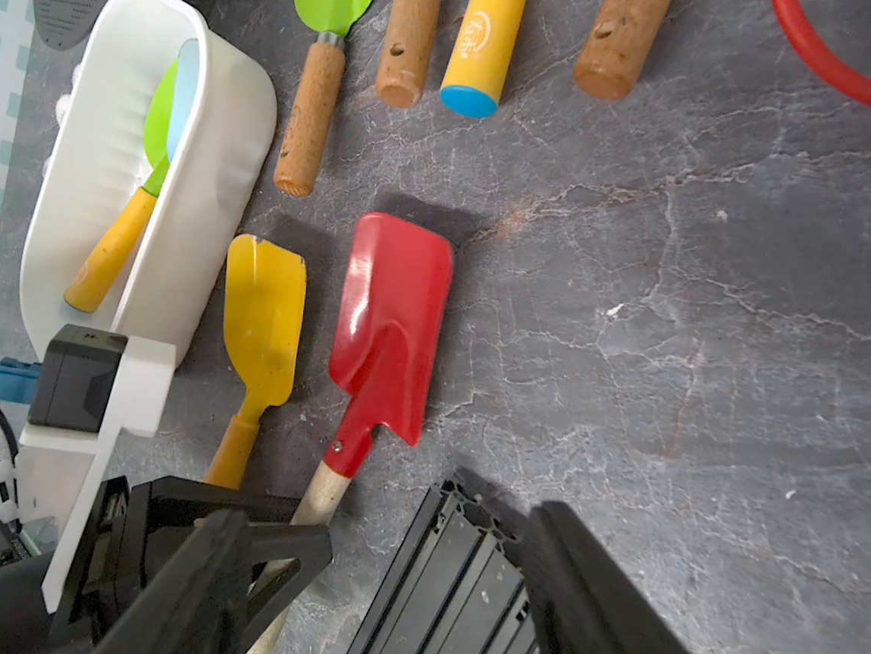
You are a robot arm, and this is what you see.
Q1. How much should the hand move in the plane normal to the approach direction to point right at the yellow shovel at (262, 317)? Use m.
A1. left 0.075 metres, down 0.076 metres

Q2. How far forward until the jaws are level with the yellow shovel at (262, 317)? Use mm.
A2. about 193 millimetres

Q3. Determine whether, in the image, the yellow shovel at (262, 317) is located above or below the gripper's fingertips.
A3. above

